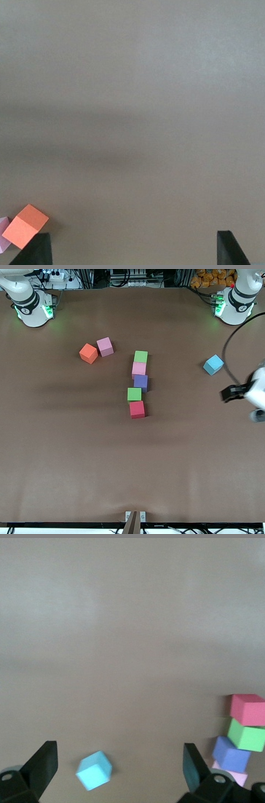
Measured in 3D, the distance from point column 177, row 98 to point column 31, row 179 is 38.8 cm.
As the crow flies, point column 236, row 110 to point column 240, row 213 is 23.8 cm.
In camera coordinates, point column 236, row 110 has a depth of 58.4 cm.
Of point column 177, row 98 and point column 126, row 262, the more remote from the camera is point column 126, row 262.
